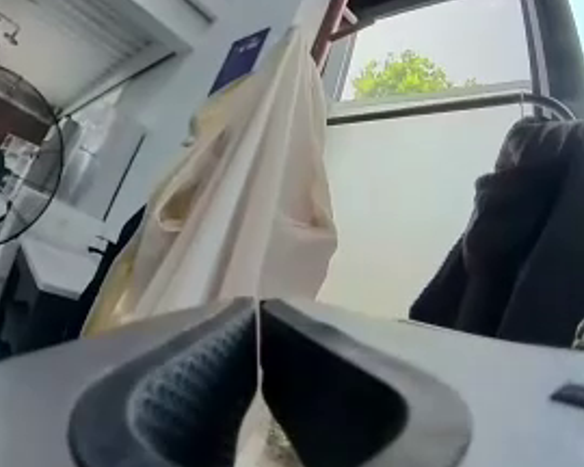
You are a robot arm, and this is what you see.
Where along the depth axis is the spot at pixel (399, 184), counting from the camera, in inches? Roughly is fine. 45 inches
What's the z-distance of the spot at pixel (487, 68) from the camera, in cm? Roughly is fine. 106 centimeters
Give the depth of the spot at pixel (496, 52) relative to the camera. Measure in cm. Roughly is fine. 104 centimeters
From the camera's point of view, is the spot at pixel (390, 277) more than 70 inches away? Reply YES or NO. NO
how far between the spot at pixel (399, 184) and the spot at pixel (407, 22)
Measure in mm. 900 millimeters
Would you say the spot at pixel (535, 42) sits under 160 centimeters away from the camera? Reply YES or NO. YES
